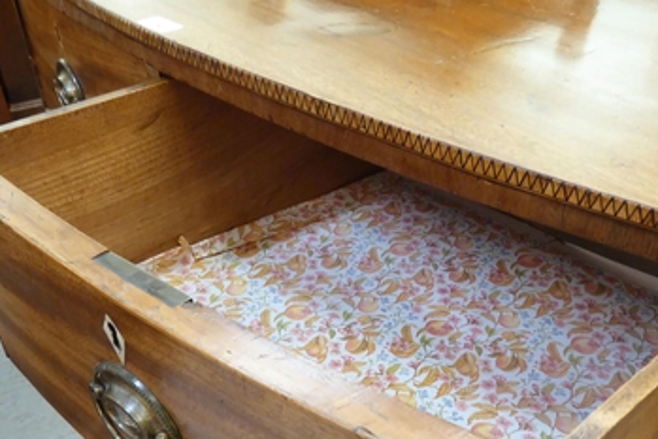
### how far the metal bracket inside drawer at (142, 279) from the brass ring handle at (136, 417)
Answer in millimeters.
88 millimeters

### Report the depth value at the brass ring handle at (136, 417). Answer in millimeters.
655 millimeters

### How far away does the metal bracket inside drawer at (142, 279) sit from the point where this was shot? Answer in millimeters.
633 millimeters

